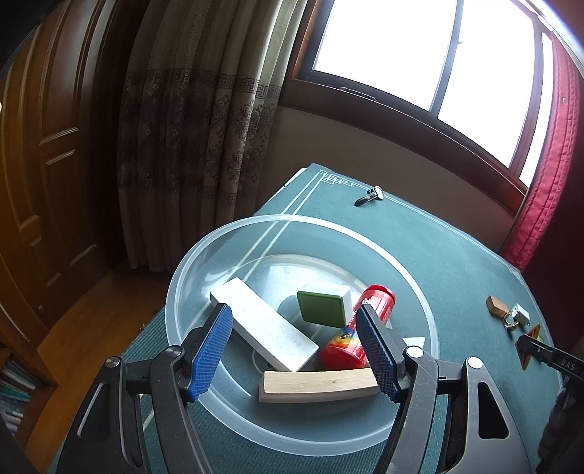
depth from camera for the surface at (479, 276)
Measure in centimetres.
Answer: Close to 32.6 cm.
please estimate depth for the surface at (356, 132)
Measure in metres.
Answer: Close to 0.665 m.
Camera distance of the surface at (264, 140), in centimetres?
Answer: Estimated at 73.1 cm.
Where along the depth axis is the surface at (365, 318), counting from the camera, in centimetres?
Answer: The depth is 9.8 cm.
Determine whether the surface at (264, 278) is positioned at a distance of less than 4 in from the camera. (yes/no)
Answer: no
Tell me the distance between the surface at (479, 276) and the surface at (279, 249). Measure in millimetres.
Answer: I get 398 mm.
